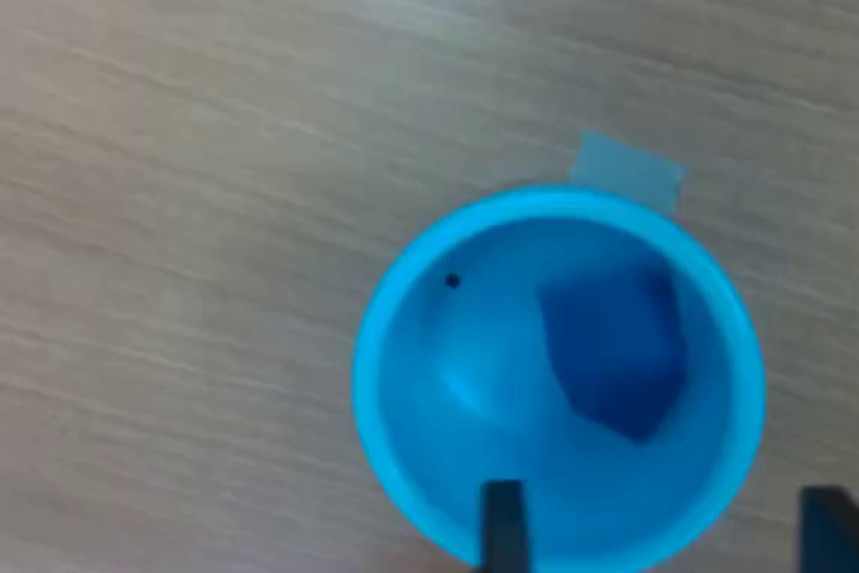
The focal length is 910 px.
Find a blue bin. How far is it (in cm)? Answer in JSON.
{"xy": [451, 453], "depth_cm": 26.2}
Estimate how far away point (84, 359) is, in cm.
31.1
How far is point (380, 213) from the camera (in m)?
0.294
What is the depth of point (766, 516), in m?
0.302
